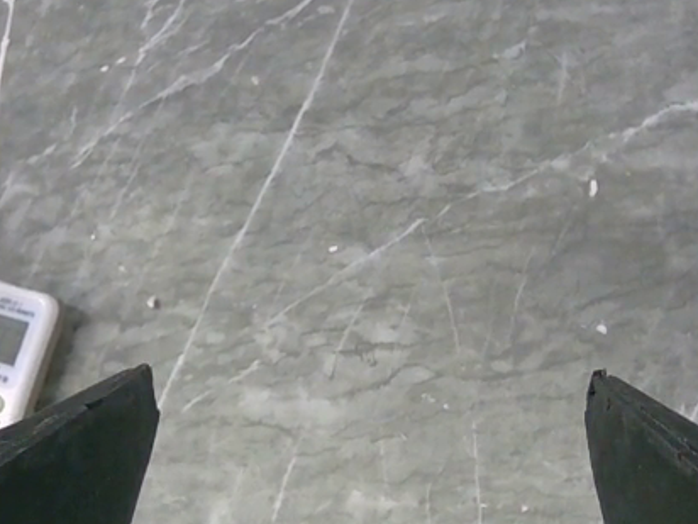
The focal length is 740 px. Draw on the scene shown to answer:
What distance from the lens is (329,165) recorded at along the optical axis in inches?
15.08

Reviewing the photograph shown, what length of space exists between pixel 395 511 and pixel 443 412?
0.05m

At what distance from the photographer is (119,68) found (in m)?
0.43

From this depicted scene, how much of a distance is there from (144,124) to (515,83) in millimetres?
203

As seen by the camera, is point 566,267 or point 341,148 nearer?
point 566,267

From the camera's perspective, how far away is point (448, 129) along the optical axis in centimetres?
37.3

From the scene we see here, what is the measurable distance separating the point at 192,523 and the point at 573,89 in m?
0.28

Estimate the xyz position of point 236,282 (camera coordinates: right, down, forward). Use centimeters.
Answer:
(-5.7, 1.1, 37.8)

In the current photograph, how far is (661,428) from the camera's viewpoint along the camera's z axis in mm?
107

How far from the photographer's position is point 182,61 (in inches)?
16.64

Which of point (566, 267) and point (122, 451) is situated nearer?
point (122, 451)

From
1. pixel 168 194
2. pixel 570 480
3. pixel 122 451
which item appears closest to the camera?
pixel 122 451

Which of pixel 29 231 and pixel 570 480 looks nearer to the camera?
pixel 570 480

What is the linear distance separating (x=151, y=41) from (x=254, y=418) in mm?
224

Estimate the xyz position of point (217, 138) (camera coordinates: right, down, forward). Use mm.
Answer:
(-70, -66, 404)

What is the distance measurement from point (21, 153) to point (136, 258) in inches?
4.03

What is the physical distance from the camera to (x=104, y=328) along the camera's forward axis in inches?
15.34

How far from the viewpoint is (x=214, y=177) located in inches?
15.66

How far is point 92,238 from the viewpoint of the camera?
1.332 ft

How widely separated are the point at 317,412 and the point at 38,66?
10.53 inches

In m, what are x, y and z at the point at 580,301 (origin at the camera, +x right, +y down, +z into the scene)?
(0.107, 0.018, 0.334)

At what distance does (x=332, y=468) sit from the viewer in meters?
0.34

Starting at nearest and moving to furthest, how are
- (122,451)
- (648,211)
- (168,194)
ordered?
(122,451)
(648,211)
(168,194)
